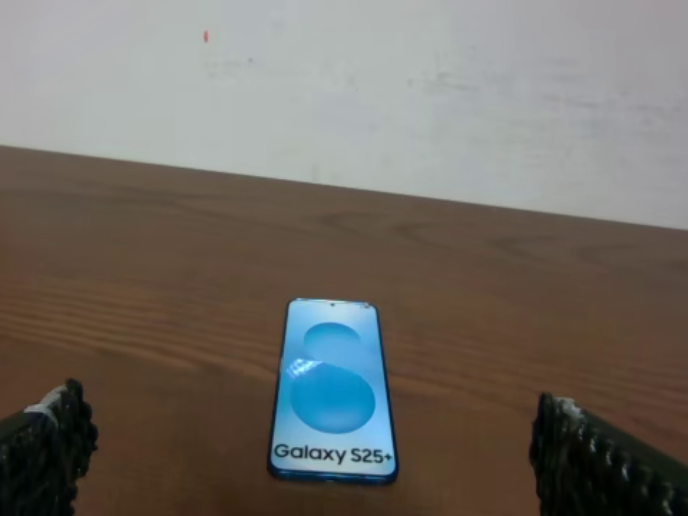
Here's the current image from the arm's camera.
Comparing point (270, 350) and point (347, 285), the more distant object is point (347, 285).
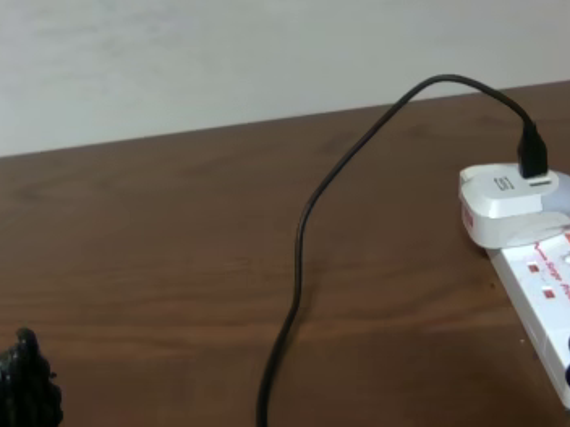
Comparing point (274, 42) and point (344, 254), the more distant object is point (274, 42).
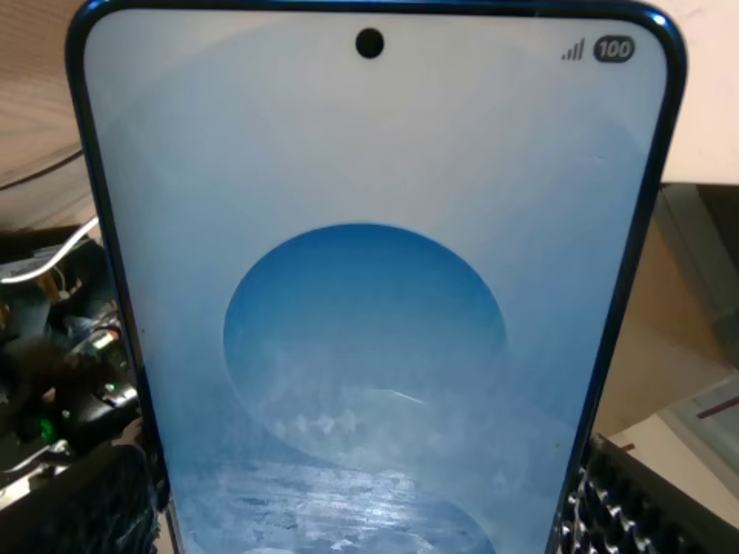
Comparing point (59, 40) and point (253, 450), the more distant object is point (59, 40).
